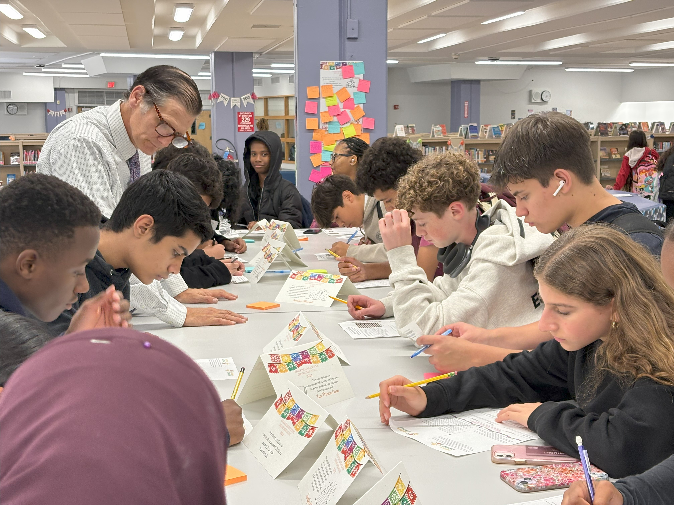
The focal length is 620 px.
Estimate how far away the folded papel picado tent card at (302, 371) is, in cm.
152.4
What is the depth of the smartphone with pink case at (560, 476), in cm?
114.0
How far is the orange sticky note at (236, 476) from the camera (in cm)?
117.8
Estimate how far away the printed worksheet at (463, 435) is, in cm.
135.7
